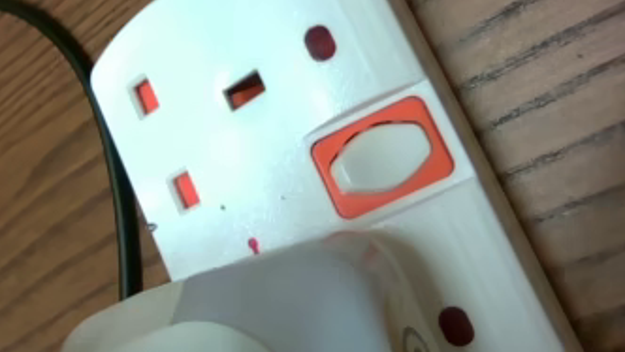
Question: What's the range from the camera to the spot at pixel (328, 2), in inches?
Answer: approximately 4.5 in

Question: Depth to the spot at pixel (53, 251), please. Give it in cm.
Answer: approximately 17.9 cm

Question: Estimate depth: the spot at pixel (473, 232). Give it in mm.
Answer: approximately 108 mm

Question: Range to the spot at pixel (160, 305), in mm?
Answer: approximately 95 mm

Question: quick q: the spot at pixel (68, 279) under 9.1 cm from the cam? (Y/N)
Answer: N

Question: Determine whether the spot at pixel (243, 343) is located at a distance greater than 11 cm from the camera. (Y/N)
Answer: N

